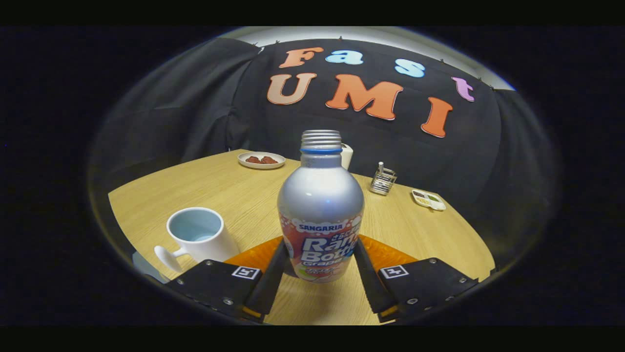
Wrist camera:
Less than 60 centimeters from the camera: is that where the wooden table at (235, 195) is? Yes.
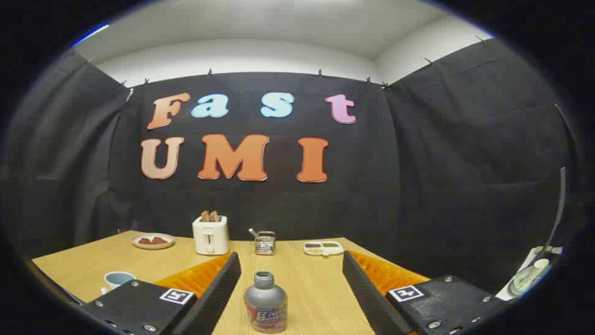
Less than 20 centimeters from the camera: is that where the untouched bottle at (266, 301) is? No.
